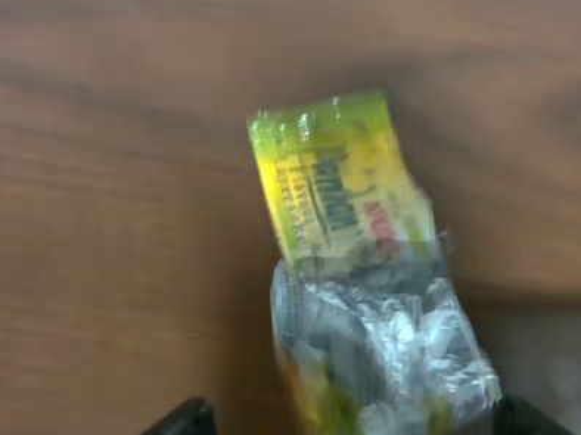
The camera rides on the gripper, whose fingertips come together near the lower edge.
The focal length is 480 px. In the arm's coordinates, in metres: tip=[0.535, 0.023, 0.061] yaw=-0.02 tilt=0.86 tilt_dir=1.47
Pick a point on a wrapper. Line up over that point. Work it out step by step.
Wrapper: pixel (392, 382)
Spot straight below the gripper: (336, 431)
Offset right in the image ≈ 0.015 m
Offset up in the image ≈ 0.012 m
Image right, in the arm's axes = (cos(yaw), sin(yaw)) = (cos(-0.02), sin(-0.02)) = (1.000, -0.020)
Image up, in the arm's axes = (-sin(yaw), cos(yaw)) = (0.020, 1.000)
Move = offset right * image right + offset up * image up = 0.015 * (1.000, -0.020) + 0.012 * (0.020, 1.000) = (0.015, 0.012) m
Target = tip + move = (0.535, 0.023) + (0.015, 0.012) = (0.550, 0.035) m
Length of the move = sqrt(0.015^2 + 0.012^2) = 0.019 m
Lined up to begin with (within 0.02 m)? 0.019 < 0.02, so yes
